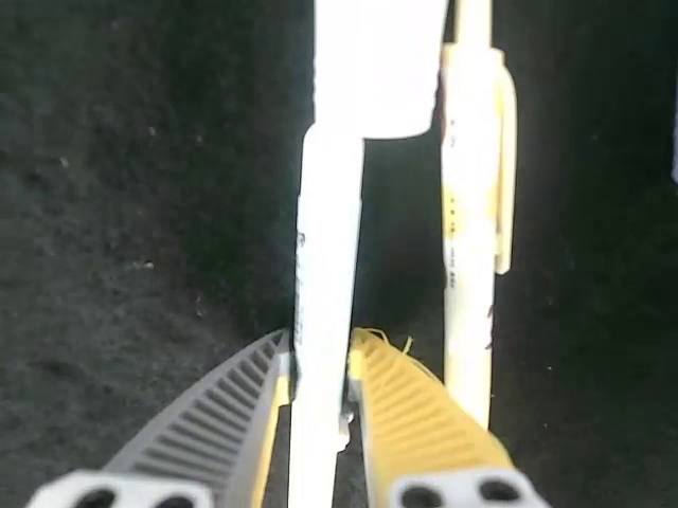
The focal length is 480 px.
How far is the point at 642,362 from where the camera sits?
153 millimetres

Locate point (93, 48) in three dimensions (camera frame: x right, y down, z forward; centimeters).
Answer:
(-4.8, -4.1, 10.0)

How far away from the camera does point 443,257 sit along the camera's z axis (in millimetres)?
131

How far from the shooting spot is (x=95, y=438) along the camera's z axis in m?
0.15

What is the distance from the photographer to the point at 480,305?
0.13 m

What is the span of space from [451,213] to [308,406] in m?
0.06

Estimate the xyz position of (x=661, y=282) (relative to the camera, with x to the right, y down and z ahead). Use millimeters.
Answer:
(96, 10, 139)

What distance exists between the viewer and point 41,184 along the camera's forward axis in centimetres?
11.4

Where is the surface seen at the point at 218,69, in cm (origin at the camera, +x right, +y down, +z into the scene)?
(-2.3, -3.8, 10.4)

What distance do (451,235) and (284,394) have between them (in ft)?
0.19

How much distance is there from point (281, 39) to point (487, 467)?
91mm

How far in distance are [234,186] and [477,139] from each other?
5.8cm

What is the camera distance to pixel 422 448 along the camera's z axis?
0.287 ft

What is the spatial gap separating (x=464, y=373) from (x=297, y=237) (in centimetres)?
6.1

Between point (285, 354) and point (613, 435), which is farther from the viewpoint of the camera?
point (613, 435)

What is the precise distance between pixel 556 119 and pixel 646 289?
6.2cm

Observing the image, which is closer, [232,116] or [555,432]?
[232,116]

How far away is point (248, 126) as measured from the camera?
0.360 feet

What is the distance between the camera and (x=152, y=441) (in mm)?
86

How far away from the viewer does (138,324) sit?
135 mm

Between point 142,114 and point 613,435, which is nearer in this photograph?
point 142,114
